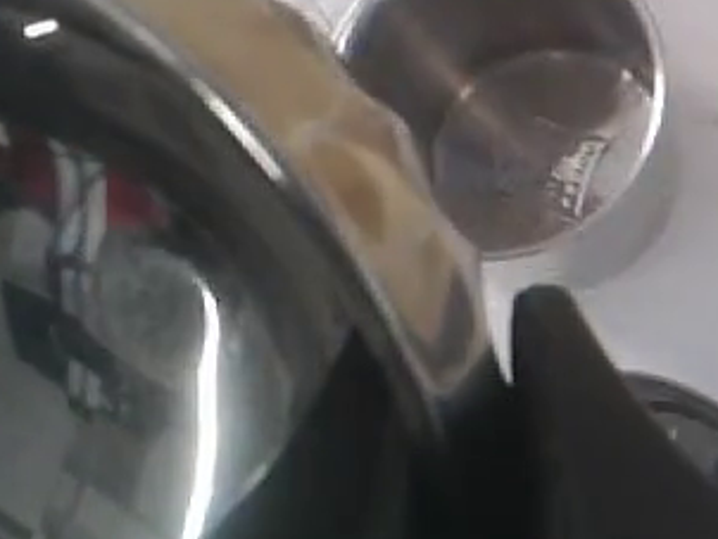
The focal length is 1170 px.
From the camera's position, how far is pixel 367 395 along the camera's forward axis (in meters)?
0.10

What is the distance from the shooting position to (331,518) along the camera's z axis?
88 millimetres

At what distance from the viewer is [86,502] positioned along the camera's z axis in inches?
6.27

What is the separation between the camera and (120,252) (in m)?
0.15

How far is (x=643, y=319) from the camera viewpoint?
0.33 meters

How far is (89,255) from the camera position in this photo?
0.16 meters

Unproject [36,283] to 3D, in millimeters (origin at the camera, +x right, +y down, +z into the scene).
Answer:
(-42, 2, 158)

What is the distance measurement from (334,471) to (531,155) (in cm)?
26.6

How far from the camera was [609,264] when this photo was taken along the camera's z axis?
12.86 inches

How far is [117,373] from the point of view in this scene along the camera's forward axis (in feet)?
0.52

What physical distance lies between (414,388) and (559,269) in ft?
0.72

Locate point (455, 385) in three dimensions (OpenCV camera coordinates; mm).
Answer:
(9, 11, 108)

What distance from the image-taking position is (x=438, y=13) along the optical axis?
32.7cm

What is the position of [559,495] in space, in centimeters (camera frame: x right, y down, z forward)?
(1.4, 1.6, 8.5)
